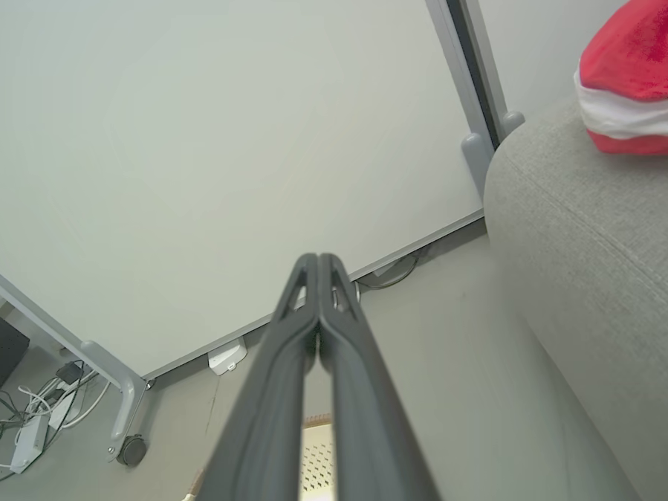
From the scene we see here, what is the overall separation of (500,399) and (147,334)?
2.407 ft

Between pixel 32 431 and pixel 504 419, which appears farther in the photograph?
pixel 32 431

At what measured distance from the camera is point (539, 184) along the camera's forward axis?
0.332 m

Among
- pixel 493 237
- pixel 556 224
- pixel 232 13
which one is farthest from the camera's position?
pixel 232 13

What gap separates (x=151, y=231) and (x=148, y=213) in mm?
38

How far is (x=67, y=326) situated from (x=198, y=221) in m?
0.422

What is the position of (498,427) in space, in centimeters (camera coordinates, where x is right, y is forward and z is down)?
(22.8, 51.0, 24.5)

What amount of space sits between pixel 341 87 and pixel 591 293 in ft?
1.576

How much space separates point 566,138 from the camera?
33.5 centimetres

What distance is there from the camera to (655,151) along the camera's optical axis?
9.10 inches

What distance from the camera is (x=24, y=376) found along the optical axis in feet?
5.100

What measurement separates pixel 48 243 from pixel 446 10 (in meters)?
0.822

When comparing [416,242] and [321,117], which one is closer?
[321,117]

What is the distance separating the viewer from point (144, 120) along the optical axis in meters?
0.586

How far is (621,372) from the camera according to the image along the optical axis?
241mm

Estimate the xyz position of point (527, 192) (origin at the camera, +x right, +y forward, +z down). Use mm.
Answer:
(181, 345, -54)

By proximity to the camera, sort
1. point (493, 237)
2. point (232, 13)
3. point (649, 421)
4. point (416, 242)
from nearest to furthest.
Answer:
point (649, 421)
point (493, 237)
point (232, 13)
point (416, 242)

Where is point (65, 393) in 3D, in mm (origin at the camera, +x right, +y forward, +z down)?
(-885, 1151, 472)

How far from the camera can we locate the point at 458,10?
21.94 inches

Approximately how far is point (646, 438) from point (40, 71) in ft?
2.707

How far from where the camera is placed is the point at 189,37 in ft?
1.745

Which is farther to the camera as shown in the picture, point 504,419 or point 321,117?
point 321,117

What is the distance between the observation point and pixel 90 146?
596 mm
